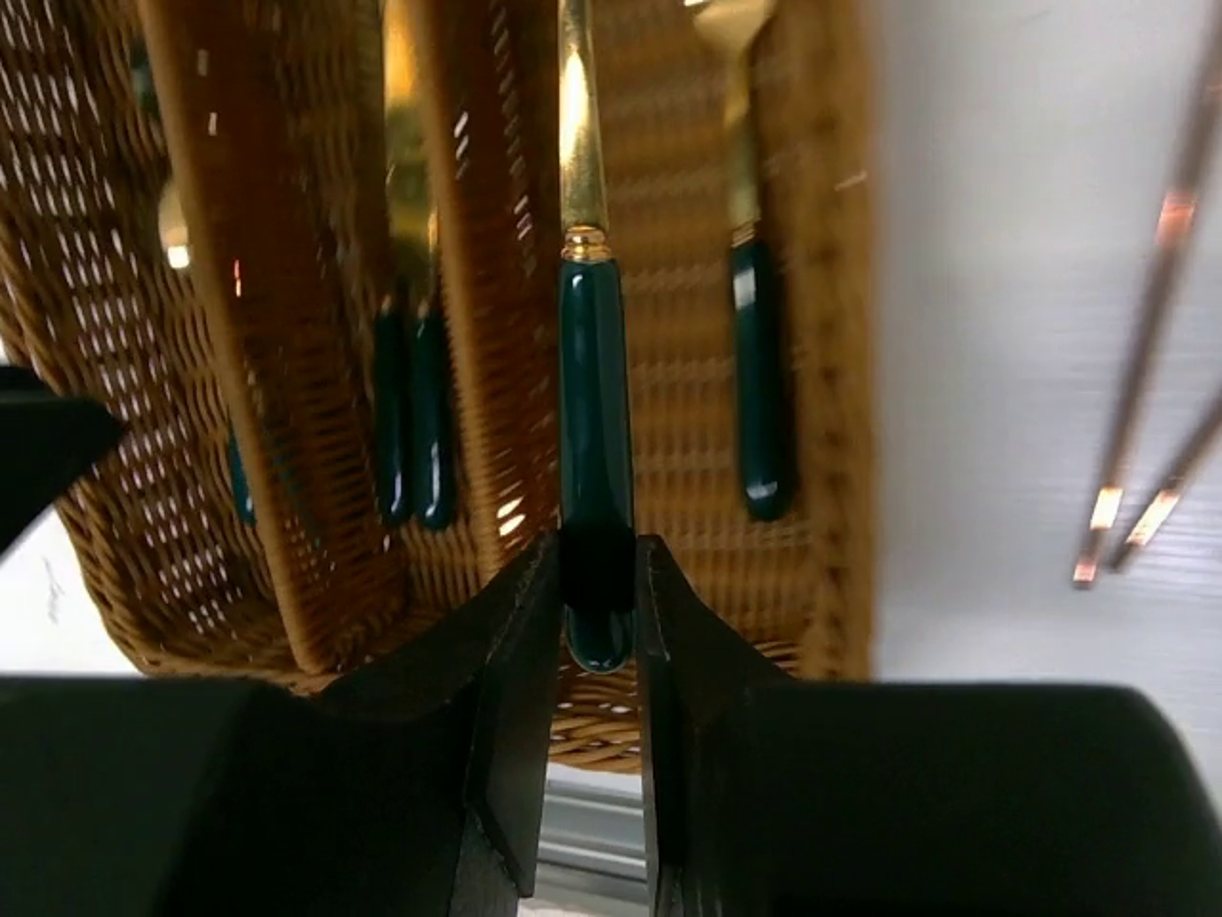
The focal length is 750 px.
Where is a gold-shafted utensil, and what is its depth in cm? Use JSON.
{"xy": [766, 482], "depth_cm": 22.6}
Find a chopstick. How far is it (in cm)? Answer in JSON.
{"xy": [1177, 218], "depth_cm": 18.9}
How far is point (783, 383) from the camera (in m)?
0.220
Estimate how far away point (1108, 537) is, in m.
0.217
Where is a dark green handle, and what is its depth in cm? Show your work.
Pixel: (596, 440)
Edges: (597, 262), (597, 671)
Size in the image = 671 - 262 = 409 px
Real size: about 7.1 cm
Distance from the camera = focal length * real size / size in the image = 750 * 7.1 / 409 = 13.0 cm
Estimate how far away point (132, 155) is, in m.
0.285
